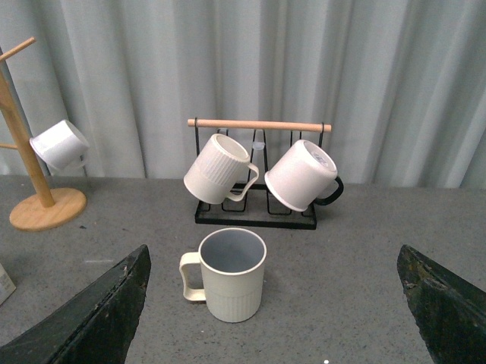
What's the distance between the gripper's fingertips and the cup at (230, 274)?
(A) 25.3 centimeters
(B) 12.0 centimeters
(A)
